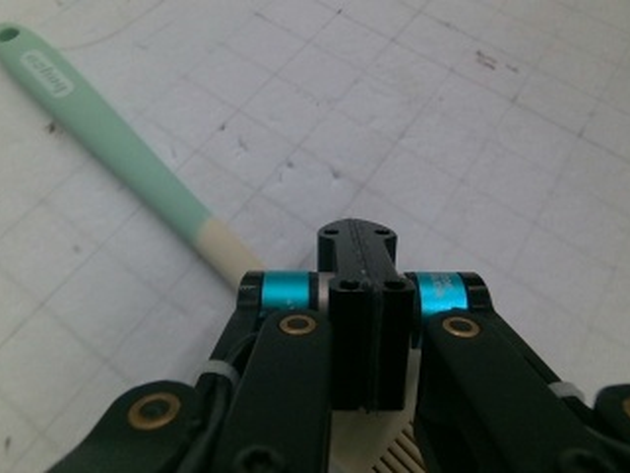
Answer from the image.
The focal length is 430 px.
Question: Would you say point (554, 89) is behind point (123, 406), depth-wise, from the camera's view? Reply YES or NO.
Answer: YES

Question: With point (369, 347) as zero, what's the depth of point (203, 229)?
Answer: 1.6 inches

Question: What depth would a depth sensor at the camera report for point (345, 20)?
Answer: 6.2 inches

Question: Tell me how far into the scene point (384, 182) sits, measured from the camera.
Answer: 5.0 inches

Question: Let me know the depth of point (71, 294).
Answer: 4.3 inches

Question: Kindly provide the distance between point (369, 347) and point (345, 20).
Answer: 5.0 inches

